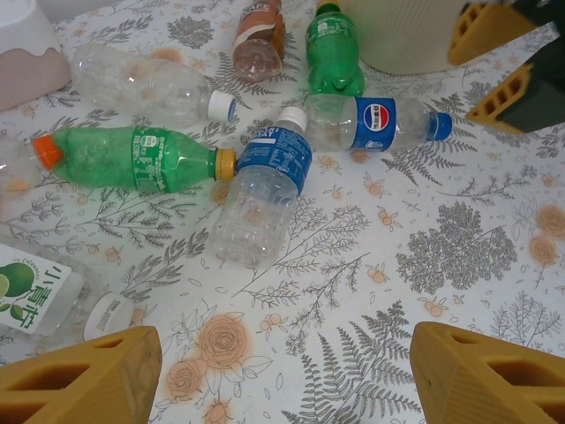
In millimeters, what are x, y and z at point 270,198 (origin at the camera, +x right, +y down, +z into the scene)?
(-7, -12, 302)

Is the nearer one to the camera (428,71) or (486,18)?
(486,18)

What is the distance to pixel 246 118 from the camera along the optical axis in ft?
1.307

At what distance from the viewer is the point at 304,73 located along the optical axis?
1.431ft

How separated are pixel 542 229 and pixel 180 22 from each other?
50.1cm

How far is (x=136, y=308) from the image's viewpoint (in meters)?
0.301

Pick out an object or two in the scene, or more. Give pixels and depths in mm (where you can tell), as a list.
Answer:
- brown bottle (259, 35): 366 mm
- blue-labelled clear bottle (265, 190)
- yellow cap (226, 164): 321 mm

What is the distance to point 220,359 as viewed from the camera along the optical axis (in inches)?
11.37

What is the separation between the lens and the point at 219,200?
351 millimetres

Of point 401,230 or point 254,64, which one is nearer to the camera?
point 401,230

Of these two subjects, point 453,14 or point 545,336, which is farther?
point 453,14

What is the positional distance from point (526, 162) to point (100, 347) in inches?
18.63

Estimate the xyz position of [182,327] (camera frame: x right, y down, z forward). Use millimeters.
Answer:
(-83, 99, 298)

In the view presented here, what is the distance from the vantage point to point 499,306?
328mm

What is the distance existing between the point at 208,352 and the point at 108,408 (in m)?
0.237

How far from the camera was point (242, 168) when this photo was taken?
0.313m

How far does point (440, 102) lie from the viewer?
433 mm

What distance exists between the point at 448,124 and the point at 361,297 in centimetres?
20.7
